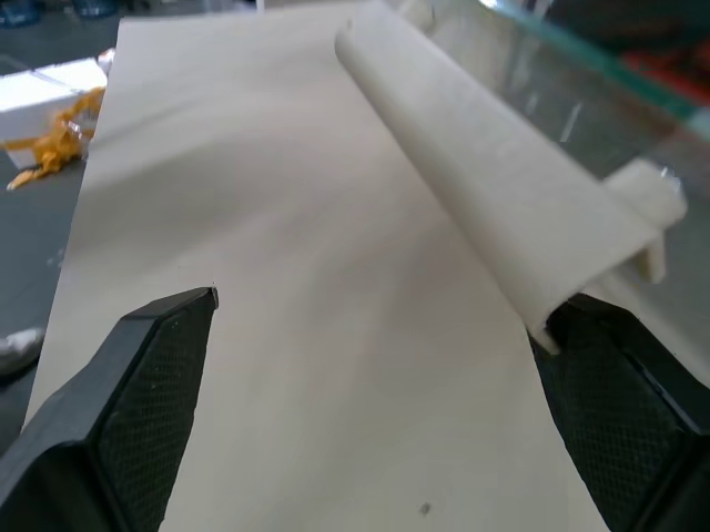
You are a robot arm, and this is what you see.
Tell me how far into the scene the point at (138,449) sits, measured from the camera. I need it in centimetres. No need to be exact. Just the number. 6
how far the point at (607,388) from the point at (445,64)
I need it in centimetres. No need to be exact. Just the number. 9
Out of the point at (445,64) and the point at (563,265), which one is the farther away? point at (445,64)
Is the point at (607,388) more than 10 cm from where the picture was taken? No.
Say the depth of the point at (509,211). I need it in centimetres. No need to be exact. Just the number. 8
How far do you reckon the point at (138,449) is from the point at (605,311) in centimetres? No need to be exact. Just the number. 8
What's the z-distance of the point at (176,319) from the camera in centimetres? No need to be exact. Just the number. 8
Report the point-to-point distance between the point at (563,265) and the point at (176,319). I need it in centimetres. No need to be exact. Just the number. 7
